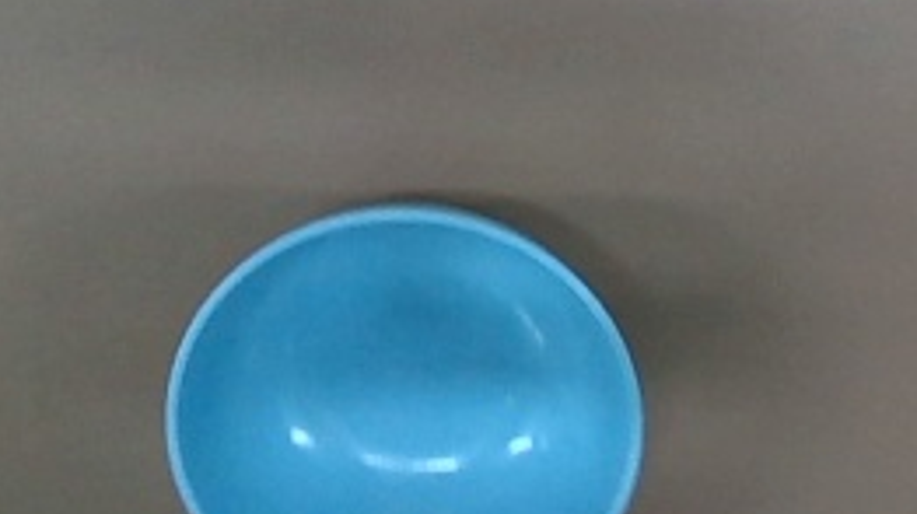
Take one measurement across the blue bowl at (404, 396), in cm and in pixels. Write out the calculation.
Real size ≈ 13.5 cm
Edge pixels: (169, 423), (642, 423)
Size in pixels = 642 - 169 = 473 px
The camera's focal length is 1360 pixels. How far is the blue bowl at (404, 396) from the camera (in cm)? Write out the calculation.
Depth = focal length × real size / size in pixels = 1360 × 13.5 / 473 = 38.8 cm
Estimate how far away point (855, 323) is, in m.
0.44
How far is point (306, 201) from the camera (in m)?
0.42
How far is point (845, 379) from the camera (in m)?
0.45
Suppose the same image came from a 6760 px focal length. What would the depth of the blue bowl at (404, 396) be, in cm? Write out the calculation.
Depth = focal length × real size / size in pixels = 6760 × 13.5 / 473 = 192.9 cm
